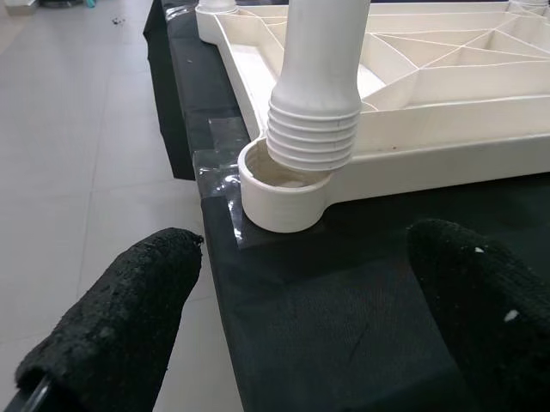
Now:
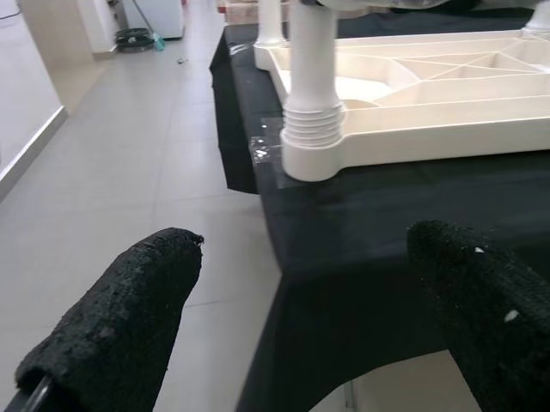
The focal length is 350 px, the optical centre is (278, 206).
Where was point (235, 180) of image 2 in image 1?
[180, 167]
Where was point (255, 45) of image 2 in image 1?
[197, 8]
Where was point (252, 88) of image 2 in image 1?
[195, 71]
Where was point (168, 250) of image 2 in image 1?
on the gripper
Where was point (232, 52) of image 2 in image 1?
[169, 17]
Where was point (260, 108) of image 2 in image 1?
[207, 103]
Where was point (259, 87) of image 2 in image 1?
[204, 69]
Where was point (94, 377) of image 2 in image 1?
on the gripper
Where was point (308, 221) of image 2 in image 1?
[287, 312]
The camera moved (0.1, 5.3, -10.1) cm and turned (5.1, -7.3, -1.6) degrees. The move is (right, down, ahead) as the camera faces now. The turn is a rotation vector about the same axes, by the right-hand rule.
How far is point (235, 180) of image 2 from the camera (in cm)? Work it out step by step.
Same point in image 1: (180, 167)
Lens distortion: small
Corrected for the turn = (180, 167) rotated by (-5.1, 7.3, 1.6) degrees = (228, 197)
Parallax in y = 197 - 180 = 17 px
Pixels from centre = 197 - 206 = -9 px
Depth = (focal length * move down - pixels from centre * move ahead) / parallax = (350 * 5.3 - (-9) * (-10.1)) / 17 = (1855 - 90.9) / 17 = 1764.1 / 17 = 103.8 cm
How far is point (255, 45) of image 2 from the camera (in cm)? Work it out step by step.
Same point in image 1: (197, 8)
Lens distortion: small
Corrected for the turn = (197, 8) rotated by (-5.1, 7.3, 1.6) degrees = (250, 49)
Parallax in x = 250 - 255 = -5 px, too small to triangulate
Depth by eye: about 53.1 cm
